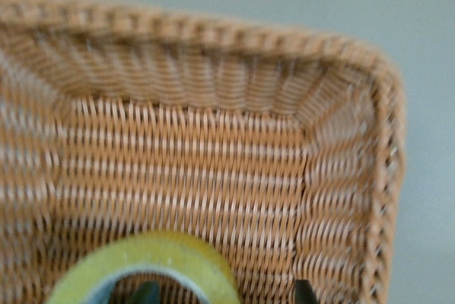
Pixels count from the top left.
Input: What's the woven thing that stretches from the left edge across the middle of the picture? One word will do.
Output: Basket
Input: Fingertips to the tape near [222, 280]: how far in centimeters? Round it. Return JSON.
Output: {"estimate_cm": 1}
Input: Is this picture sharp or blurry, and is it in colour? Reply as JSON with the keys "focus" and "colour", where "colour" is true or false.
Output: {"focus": "blurry", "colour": true}
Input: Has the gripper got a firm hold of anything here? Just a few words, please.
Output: Not that I can see
